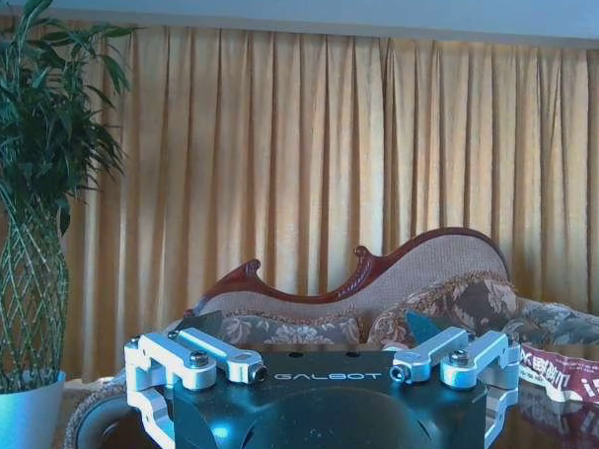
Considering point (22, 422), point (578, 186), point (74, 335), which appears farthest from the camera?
point (578, 186)

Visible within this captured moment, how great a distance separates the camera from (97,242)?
2.42 metres

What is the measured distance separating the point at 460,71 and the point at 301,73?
3.616 feet

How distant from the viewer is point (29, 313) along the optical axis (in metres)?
1.76

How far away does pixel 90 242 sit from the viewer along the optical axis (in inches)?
95.14

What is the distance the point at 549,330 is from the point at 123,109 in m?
2.57

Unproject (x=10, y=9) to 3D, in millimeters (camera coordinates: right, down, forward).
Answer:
(-1696, -1261, 2262)

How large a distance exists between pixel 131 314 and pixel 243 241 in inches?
33.12

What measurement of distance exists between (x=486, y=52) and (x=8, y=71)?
2.81 meters

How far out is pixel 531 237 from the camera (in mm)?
2680

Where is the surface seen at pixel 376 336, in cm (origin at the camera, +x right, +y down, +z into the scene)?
(34.4, 50.4, 173.6)

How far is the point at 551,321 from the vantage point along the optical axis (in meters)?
1.62

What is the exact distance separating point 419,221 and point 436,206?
0.501ft

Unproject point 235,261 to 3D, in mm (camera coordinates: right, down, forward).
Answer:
(-411, 234, 2488)

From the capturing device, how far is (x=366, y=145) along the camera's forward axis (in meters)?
2.57

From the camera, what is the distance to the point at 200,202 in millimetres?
2503

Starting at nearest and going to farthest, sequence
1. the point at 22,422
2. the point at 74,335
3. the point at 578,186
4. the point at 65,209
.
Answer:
the point at 22,422 < the point at 65,209 < the point at 74,335 < the point at 578,186

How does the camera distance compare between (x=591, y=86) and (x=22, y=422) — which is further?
(x=591, y=86)

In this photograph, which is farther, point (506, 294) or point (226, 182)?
point (226, 182)

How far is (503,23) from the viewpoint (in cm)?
231.3

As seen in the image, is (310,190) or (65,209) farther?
(310,190)

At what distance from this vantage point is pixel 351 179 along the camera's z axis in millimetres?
2569

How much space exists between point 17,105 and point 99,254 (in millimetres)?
1052
